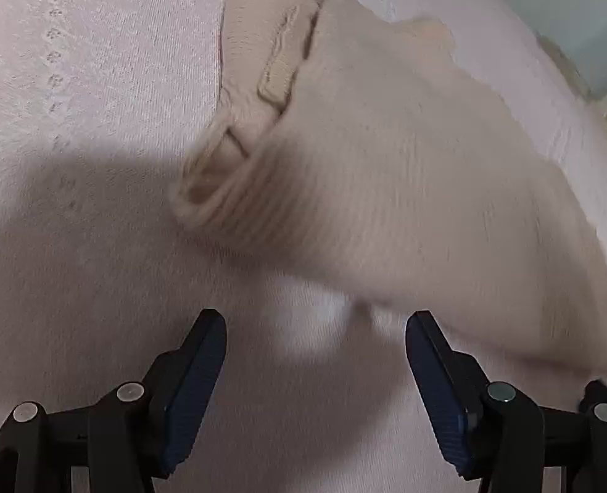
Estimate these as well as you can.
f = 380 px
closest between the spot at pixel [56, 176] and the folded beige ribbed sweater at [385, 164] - The spot at pixel [56, 176]
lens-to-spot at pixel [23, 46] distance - 0.113 meters
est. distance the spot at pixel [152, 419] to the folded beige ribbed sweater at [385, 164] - 0.139 meters
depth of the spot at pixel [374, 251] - 0.145 meters
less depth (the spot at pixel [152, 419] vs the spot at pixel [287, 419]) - The spot at pixel [152, 419]
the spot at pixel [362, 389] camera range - 0.132 meters
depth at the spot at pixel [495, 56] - 0.482 meters
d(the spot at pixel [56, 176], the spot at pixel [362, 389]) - 0.132 meters
